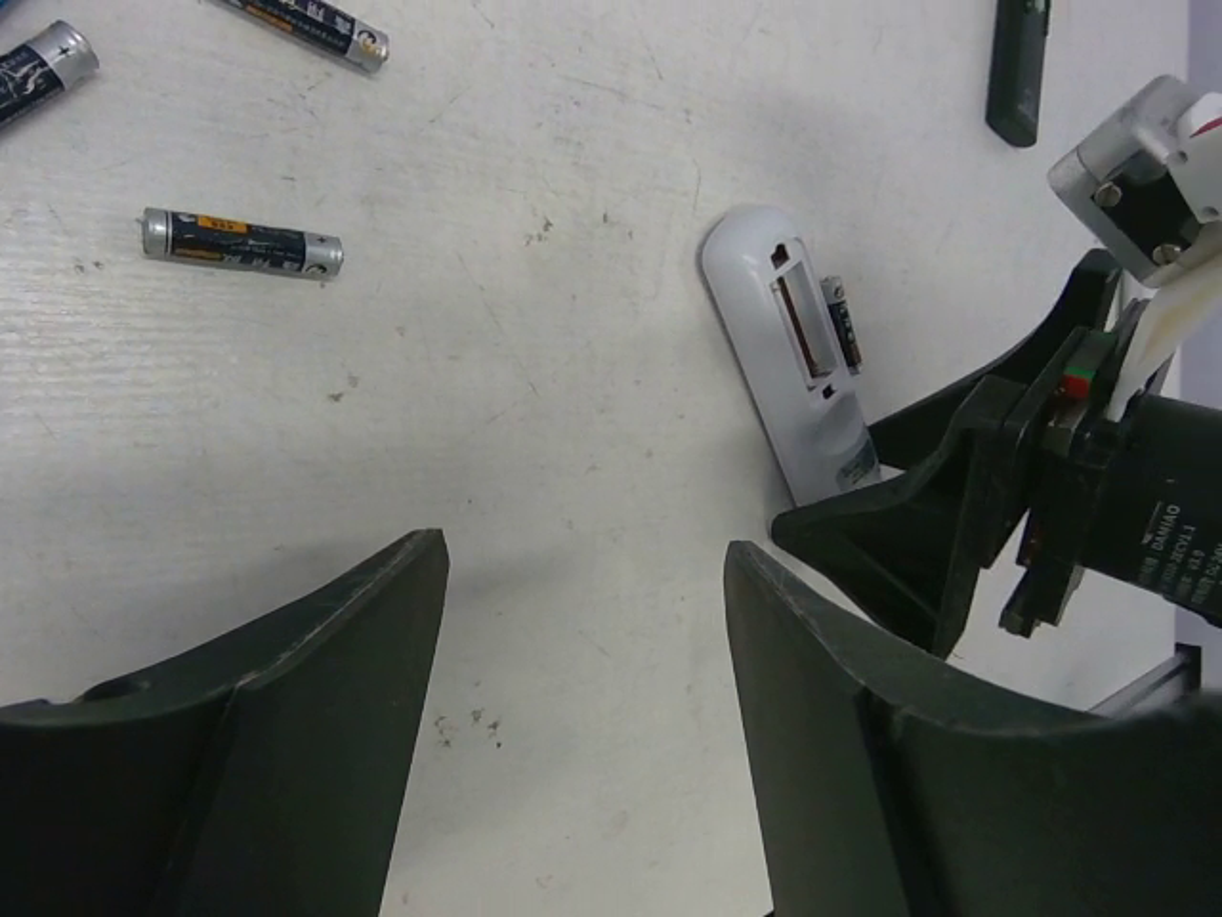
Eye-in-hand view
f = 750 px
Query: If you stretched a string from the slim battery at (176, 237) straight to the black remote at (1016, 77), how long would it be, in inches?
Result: ~16.5 in
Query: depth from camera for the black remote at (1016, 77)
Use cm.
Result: 39.3 cm or so.
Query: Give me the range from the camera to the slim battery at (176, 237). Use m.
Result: 0.163 m.
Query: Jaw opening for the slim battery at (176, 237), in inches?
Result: 0.4 in or so.
